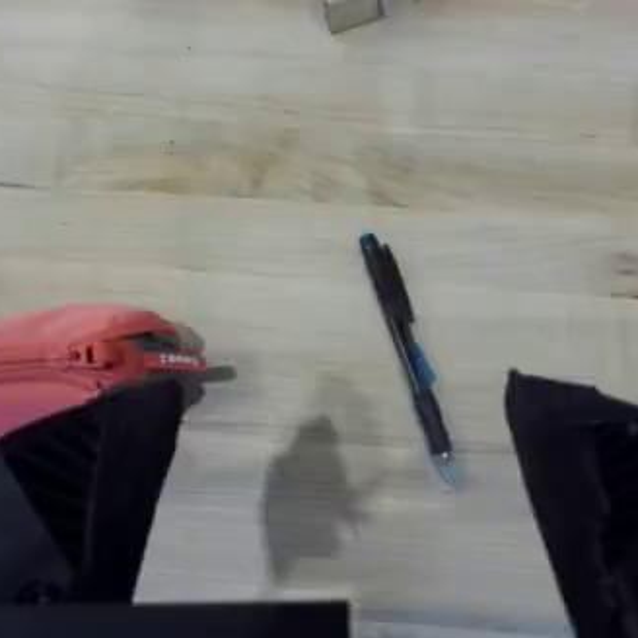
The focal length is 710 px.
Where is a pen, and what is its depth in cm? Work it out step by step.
Pixel: (380, 261)
Edge pixels: (371, 234), (456, 482)
Size in pixels = sqrt((456 - 371)^2 + (482 - 234)^2) = 262 px
True size ≈ 14.3 cm
Depth = focal length * true size / size in pixels = 710 * 14.3 / 262 = 38.8 cm
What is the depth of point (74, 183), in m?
0.42
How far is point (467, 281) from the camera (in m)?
0.40
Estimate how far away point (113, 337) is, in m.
0.32
